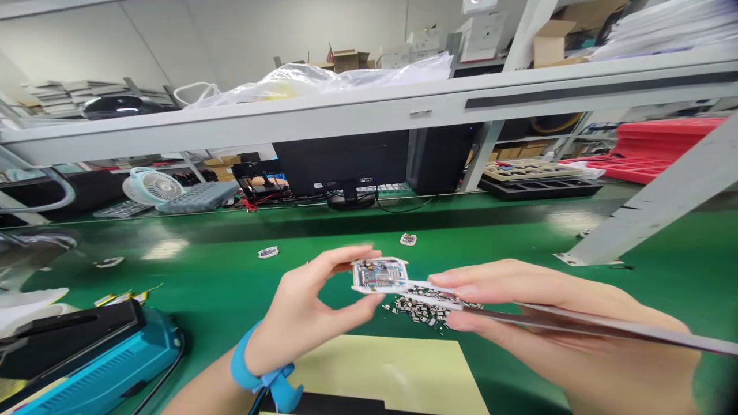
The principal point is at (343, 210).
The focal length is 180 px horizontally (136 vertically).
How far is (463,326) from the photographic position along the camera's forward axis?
9.1cm

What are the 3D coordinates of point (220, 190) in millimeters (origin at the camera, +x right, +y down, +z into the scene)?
(-617, -134, 895)

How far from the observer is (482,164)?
2.048 feet

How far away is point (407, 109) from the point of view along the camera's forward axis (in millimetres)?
204

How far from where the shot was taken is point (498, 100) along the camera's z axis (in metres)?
0.199

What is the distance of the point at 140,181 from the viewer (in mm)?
753

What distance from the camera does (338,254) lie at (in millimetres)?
138

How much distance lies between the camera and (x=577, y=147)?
2283 mm

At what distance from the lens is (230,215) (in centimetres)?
84.2

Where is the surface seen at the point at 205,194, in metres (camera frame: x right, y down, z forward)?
(-0.676, -0.108, 0.876)

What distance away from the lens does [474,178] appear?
0.669m

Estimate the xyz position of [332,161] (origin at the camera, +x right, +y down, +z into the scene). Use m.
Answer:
(-0.038, -0.231, 0.635)
